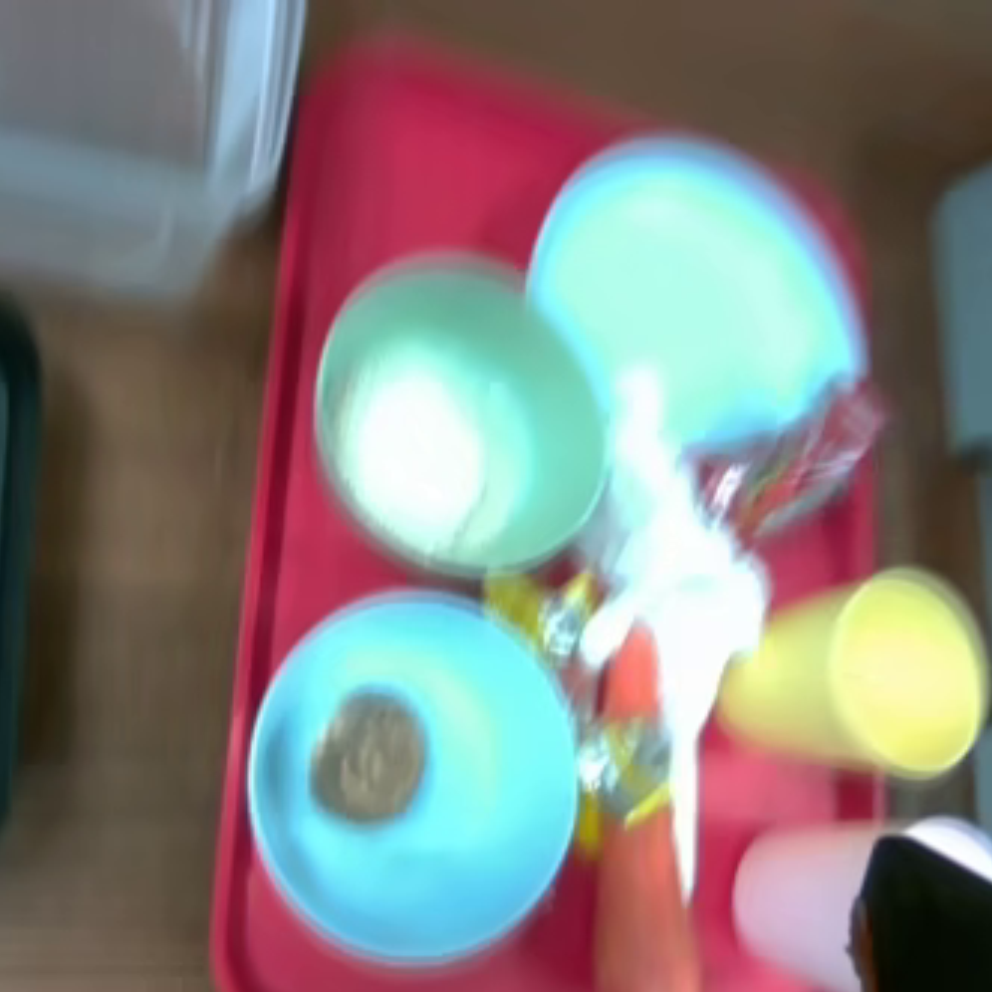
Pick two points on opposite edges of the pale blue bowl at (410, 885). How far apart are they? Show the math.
Physical size: about 12.2 cm
Edges: (412, 593), (412, 963)
Size in pixels = 963 - 593 = 370 px
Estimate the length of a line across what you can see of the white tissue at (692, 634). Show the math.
Physical size: about 7.0 cm
Edges: (584, 631), (757, 636)
Size in pixels = sqrt((757 - 584)^2 + (636 - 631)^2) = 173 px
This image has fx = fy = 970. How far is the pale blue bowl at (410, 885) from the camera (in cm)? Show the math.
Depth = focal length * physical size / size in pixels = 970 * 12.2 / 370 = 32.0 cm
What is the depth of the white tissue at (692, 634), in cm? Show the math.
Depth = focal length * physical size / size in pixels = 970 * 7.0 / 173 = 39.2 cm
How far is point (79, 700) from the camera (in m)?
0.335
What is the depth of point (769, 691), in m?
0.386
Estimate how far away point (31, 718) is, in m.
0.328
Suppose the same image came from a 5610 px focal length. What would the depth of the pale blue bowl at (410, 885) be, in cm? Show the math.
Depth = focal length * physical size / size in pixels = 5610 * 12.2 / 370 = 185.0 cm
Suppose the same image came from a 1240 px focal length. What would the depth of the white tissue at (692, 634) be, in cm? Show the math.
Depth = focal length * physical size / size in pixels = 1240 * 7.0 / 173 = 50.2 cm
